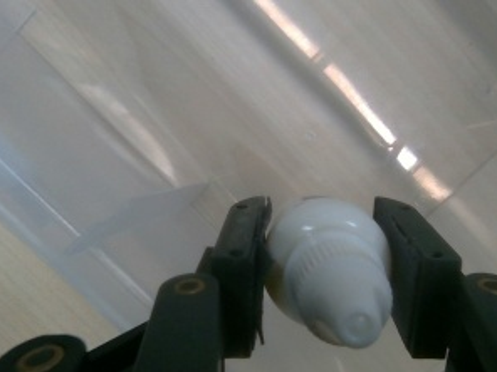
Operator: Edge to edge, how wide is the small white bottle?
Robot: 27 millimetres
